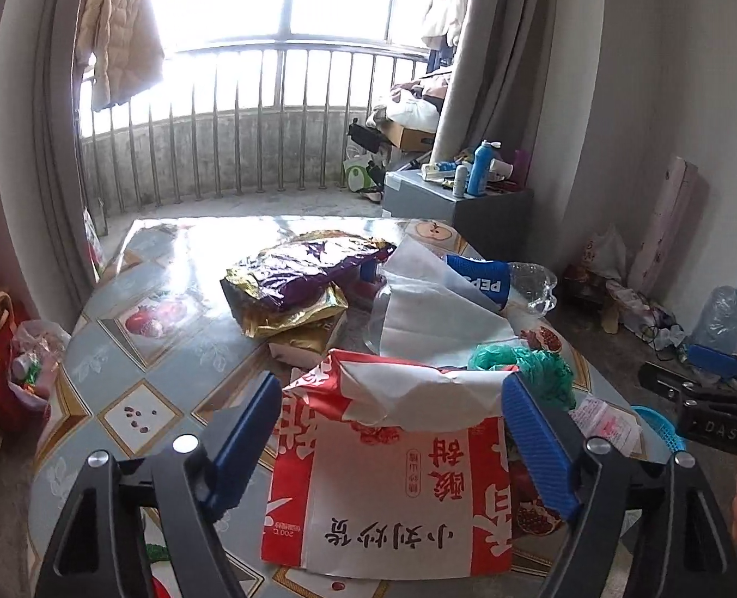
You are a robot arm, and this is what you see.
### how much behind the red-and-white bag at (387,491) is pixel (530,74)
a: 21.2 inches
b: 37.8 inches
b

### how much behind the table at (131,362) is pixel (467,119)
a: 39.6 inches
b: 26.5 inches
a

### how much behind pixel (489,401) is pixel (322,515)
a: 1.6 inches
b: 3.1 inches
a

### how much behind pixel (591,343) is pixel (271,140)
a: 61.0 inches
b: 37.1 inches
b

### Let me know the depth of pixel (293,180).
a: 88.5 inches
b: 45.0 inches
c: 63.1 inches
a

